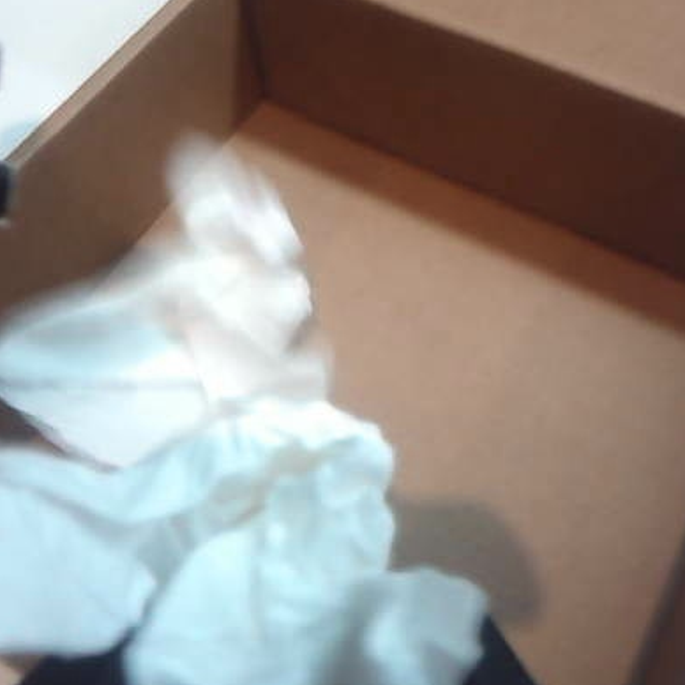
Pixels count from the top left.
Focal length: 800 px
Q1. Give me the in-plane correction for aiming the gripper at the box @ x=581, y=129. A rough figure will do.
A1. 6 cm right; 0 cm up

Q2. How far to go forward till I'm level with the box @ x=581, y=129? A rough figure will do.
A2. 16 cm

